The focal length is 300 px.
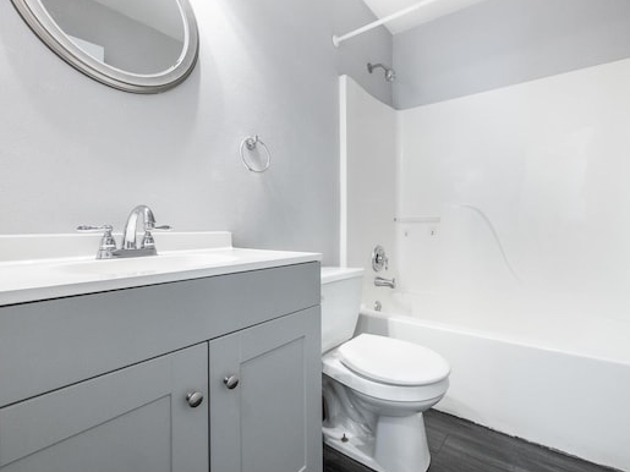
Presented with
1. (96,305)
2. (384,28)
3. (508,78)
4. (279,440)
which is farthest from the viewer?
(384,28)

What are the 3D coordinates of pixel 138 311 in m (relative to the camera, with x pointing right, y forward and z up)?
(-0.34, 0.62, -0.14)

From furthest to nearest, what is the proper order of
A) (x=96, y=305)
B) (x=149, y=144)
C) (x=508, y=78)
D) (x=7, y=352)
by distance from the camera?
(x=508, y=78), (x=149, y=144), (x=96, y=305), (x=7, y=352)

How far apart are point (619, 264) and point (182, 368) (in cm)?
230

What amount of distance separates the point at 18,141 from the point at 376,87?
2219mm

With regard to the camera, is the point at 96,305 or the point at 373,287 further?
the point at 373,287

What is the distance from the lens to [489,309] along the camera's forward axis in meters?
2.08

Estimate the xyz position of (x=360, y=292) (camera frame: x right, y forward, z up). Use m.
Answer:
(0.23, 1.50, -0.28)

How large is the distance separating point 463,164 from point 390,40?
4.21 ft

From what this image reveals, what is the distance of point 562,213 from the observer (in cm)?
186

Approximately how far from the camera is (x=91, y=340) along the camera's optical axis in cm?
56

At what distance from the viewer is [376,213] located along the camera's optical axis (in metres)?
2.29

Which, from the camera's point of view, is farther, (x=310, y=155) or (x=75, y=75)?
(x=310, y=155)

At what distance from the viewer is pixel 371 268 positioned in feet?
7.19

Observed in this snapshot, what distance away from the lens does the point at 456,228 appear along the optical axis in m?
2.24

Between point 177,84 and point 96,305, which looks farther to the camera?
point 177,84

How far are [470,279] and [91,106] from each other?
7.55 ft

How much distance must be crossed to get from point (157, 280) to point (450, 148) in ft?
7.48

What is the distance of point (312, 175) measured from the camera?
5.75 feet

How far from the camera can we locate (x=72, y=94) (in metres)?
0.91

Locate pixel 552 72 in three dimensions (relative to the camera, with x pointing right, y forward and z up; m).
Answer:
(1.59, 1.90, 1.09)

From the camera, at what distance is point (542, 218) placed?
192cm

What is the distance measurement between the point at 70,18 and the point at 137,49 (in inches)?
7.2
